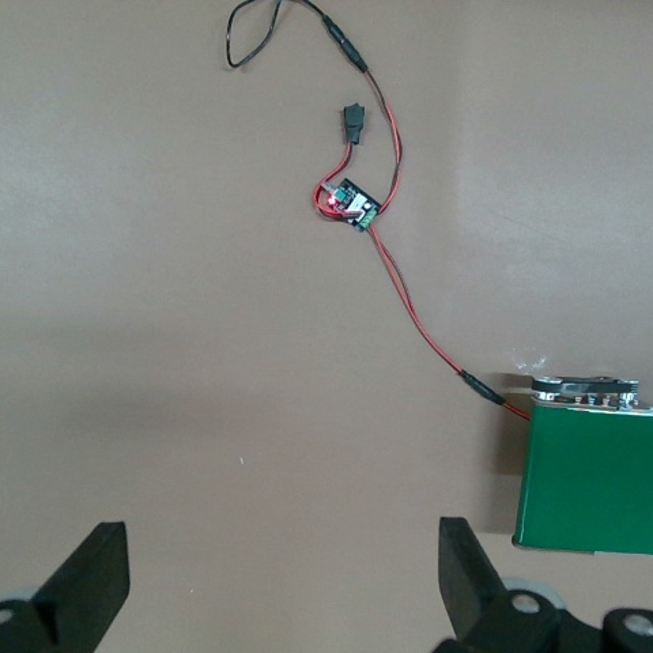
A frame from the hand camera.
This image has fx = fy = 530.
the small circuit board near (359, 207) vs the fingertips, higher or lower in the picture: higher
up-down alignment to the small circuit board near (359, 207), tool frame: 15.8cm up
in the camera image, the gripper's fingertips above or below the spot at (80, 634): above
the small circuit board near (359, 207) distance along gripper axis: 40.3cm
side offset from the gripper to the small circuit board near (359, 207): 5.1cm to the right
